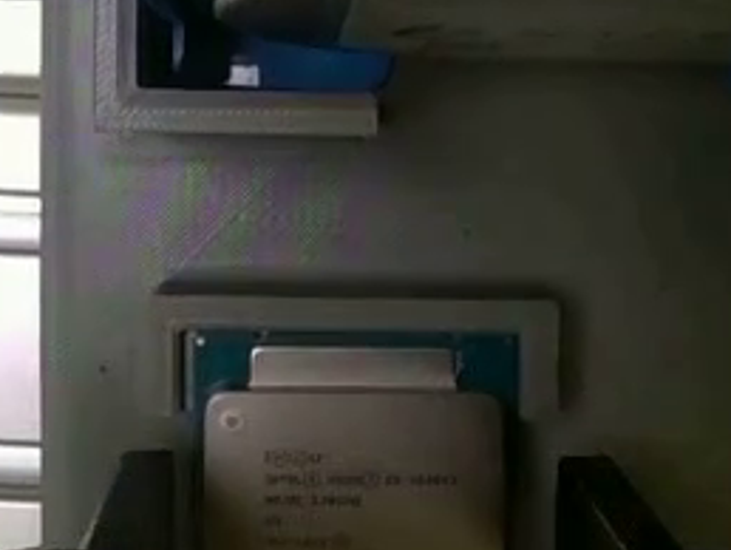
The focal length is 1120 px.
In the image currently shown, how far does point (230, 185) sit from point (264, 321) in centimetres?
2.1

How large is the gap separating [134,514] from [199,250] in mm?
48

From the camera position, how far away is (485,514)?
161 mm

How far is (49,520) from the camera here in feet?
0.559

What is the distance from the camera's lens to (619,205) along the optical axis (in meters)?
0.168

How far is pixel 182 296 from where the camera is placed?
15.8 cm

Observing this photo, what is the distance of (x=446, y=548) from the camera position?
0.160m

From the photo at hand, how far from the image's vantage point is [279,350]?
0.521 feet

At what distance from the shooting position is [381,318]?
0.159 m

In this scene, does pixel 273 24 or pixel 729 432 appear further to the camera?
pixel 729 432

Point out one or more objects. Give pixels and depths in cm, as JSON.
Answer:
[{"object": "cpu", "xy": [352, 517], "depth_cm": 15.9}]

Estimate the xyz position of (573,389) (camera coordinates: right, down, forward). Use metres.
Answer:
(0.031, 0.017, 0.171)

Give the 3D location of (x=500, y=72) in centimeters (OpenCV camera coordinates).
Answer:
(2.0, -3.0, 16.4)

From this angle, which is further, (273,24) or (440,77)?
(440,77)

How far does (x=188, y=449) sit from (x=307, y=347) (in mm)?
26

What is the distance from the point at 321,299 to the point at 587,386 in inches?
1.70

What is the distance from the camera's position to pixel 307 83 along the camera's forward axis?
0.511 feet
